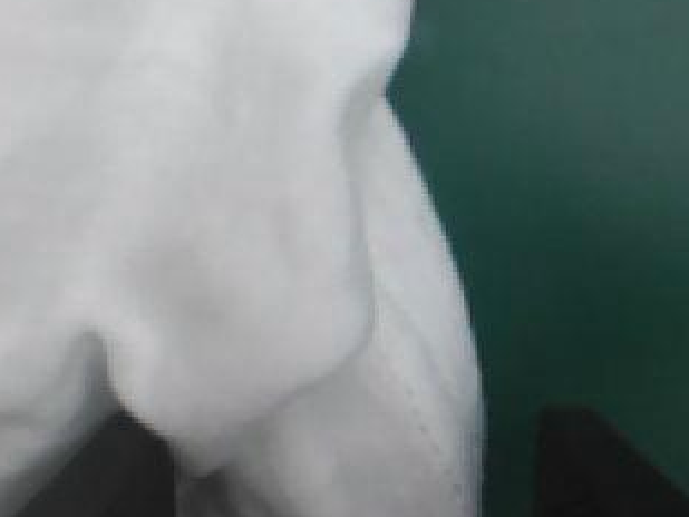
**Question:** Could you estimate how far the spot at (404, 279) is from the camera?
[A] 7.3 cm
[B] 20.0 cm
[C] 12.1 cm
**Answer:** [C]

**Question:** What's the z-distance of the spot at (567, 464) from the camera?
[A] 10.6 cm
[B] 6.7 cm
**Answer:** [A]

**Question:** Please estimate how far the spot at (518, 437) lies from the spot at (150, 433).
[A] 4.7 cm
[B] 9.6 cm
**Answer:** [A]

